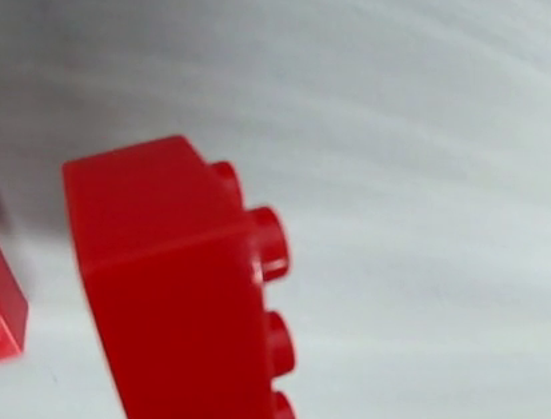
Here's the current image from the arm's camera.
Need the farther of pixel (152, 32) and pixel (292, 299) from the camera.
Of pixel (152, 32) and pixel (292, 299), the one farther from the camera is pixel (292, 299).
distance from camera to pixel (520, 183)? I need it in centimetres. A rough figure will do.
The distance between the camera and pixel (520, 183) comes out to 16 centimeters.
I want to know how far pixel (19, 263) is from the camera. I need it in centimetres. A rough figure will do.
The camera is separated from pixel (19, 263) by 12 centimeters.
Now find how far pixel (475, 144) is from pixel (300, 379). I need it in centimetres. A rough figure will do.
The straight-line distance between pixel (300, 379) and pixel (475, 144) is 9 centimeters.
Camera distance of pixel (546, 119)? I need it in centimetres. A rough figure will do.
The camera sees pixel (546, 119) at a depth of 15 centimeters.
